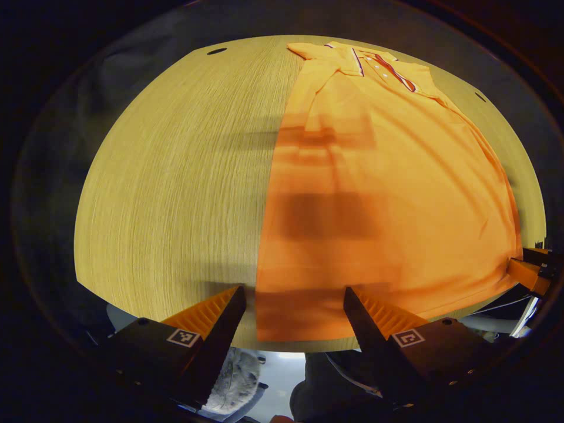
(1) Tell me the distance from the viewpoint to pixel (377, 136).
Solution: Approx. 17.5 centimetres.
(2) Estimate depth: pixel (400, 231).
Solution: Approx. 14.6 centimetres.
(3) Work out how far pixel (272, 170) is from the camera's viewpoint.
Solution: Approx. 17.0 centimetres.
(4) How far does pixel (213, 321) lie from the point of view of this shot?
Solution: Approx. 9.0 centimetres.
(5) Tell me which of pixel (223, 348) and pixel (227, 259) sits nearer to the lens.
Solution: Pixel (223, 348).
